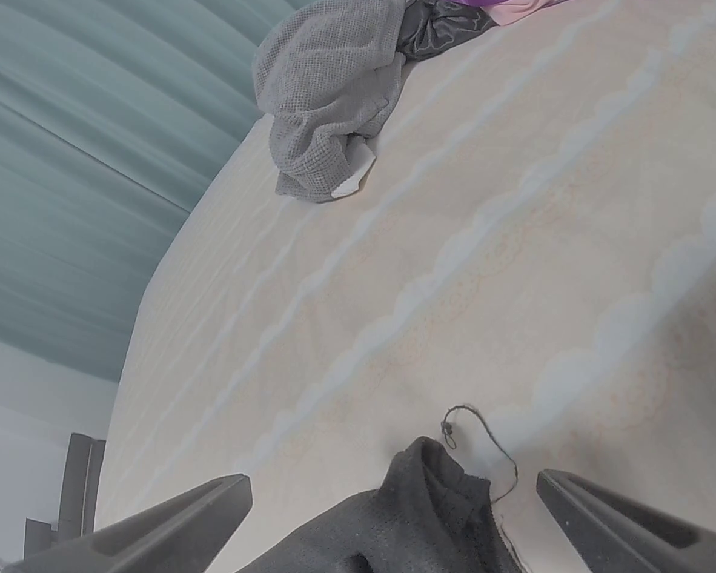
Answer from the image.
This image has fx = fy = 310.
Q1. What's the depth of pixel <359, 208> in this frame? Answer in a sentence.
A1. Pixel <359, 208> sits about 226 millimetres away.

Q2. dist pixel <547, 569> to pixel <374, 152>? Tell me briefly.
A2. Just about 278 millimetres.

Q3. What's the depth of pixel <241, 357> in this frame? Tell me briefly.
A3. About 256 millimetres.

Q4. How far back from the lens is pixel <421, 188>? Tell me briefly.
A4. Close to 186 millimetres.

Q5. Would you say pixel <630, 281> is behind pixel <547, 569>, depth-wise, from the camera's view? True or false?
A5. true

Q6. Between pixel <359, 208> and pixel <630, 281>, what's the distance? Tell me briefly.
A6. Estimated: 177 millimetres.

